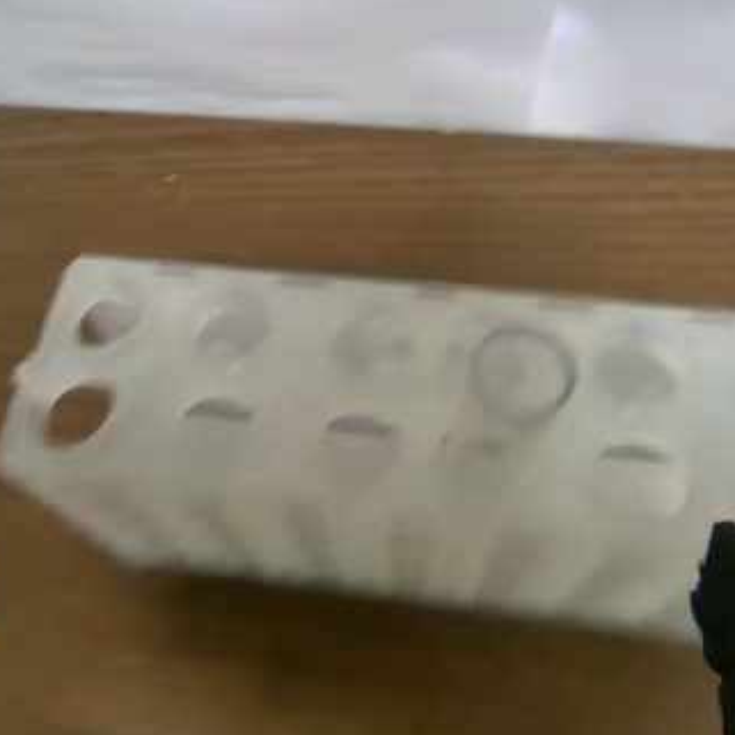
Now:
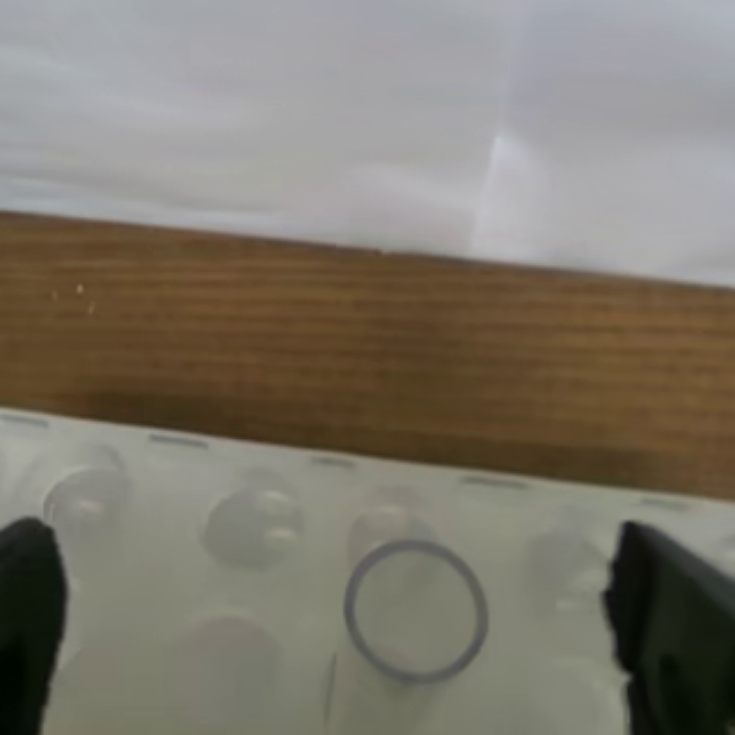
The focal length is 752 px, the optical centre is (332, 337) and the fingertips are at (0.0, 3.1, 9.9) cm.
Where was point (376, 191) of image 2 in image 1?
[439, 72]
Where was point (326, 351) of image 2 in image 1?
[398, 226]
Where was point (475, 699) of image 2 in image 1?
[560, 462]
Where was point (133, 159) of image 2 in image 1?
[211, 53]
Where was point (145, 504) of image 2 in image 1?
[281, 332]
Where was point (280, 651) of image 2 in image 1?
[402, 435]
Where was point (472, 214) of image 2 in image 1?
[531, 90]
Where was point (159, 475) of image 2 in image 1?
[289, 309]
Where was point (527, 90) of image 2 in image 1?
out of view
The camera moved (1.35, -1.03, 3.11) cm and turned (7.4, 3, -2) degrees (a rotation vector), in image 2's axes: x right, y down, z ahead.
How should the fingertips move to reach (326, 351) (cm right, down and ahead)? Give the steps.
Same point in image 1: (398, 226)
Lens distortion: small
With the camera's turn undone = (398, 226) rotated by (-7.4, -3, 2) degrees = (360, 326)
Disparity in x = 360 − 326 = 34 px
Pixels from centre = 360 − 332 = 28 px
Depth = (focal length × move right − pixels from centre × move ahead) ÷ disparity = (752 × 1.35 − 28 × 3.11) ÷ 34 = (1015.2 − 87.08) ÷ 34 = 928.12 ÷ 34 = 27.3 cm
Right of the camera = (x − centre x) × depth ÷ focal length = (326 − 332) × 27.3 ÷ 752 = -0.2 cm
Down from the camera = (y − centre y) × depth ÷ focal length = (351 − 337) × 27.3 ÷ 752 = 0.5 cm
Offset = (right, down, depth) − fingertips = (-0.2, 0.5, 27.3) − (0.0, 3.1, 9.9) = (-0.2, -2.6, 17.4) cm
Between the fingers? no
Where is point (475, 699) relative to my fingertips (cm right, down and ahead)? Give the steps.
Same point in image 1: (560, 462)
Lens distortion: small
With the camera's turn undone = (560, 462) rotated by (-7.4, -3, 2) degrees = (518, 569)
Disparity in y = 569 − 699 = -130 px
Pixels from centre = 569 − 337 = 232 px
Depth = (focal length × move down − pixels from centre × move ahead) ÷ disparity = (752 × (-1.03) − 232 × 3.11) ÷ (-130) = (-774.56 − 721.52) ÷ (-130) = -1496.08 ÷ (-130) = 11.5 cm
Right of the camera = (x − centre x) × depth ÷ focal length = (475 − 332) × 11.5 ÷ 752 = 2.2 cm
Down from the camera = (y − centre y) × depth ÷ focal length = (699 − 337) × 11.5 ÷ 752 = 5.5 cm
Offset = (right, down, depth) − fingertips = (2.2, 5.5, 11.5) − (0.0, 3.1, 9.9) = (2.2, 2.4, 1.6) cm
Between the fingers? no
